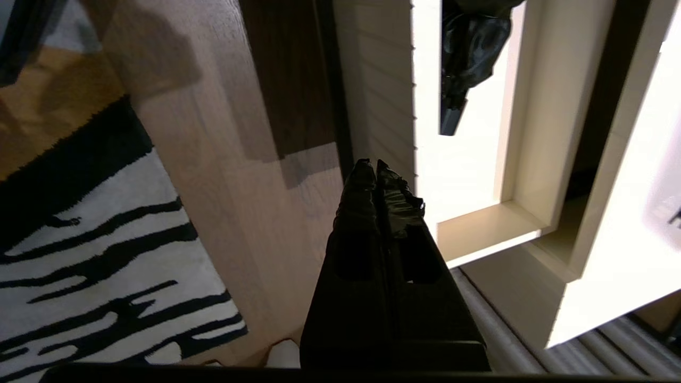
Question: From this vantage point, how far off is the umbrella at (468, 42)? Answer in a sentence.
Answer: That's 0.27 m.

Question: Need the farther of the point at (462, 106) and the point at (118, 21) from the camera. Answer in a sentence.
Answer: The farther one is the point at (118, 21).

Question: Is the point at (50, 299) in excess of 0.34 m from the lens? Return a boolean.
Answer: True

